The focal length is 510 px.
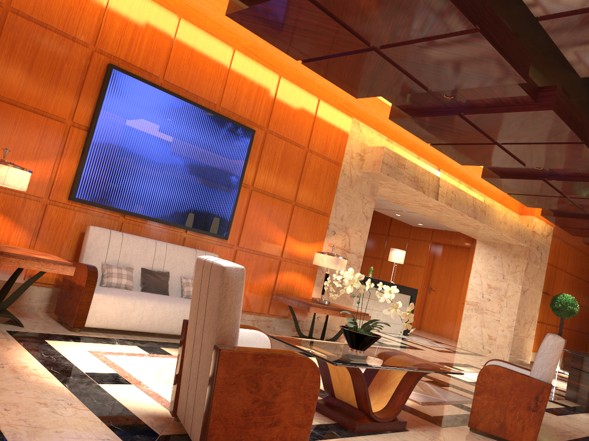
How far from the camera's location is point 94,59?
16.9 feet

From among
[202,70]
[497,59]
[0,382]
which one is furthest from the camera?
[202,70]

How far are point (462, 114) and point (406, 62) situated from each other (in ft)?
4.97

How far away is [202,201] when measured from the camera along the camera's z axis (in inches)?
239

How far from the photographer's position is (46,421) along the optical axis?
2507 millimetres

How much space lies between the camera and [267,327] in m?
7.08

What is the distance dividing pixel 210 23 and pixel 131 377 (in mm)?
4188

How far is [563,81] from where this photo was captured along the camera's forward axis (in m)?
6.68

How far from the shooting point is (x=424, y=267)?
1544 cm

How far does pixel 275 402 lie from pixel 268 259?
4.50 m

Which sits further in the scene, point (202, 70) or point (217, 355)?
point (202, 70)

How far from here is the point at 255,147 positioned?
21.8 ft

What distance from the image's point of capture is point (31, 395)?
2786 mm

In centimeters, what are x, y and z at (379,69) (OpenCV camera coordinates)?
(92, -141, 551)

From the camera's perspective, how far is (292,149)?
709 cm

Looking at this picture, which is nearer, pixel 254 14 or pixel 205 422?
pixel 205 422

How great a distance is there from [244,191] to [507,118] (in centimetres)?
332

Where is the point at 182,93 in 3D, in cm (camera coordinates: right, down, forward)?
(-129, -123, 586)

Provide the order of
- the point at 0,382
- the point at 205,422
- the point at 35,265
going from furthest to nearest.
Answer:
1. the point at 35,265
2. the point at 0,382
3. the point at 205,422

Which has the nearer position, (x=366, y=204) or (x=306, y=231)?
(x=306, y=231)

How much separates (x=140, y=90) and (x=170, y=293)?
7.25ft

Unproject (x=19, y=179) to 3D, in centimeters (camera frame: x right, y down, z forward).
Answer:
(-218, -16, 404)

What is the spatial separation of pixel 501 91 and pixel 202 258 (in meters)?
4.17
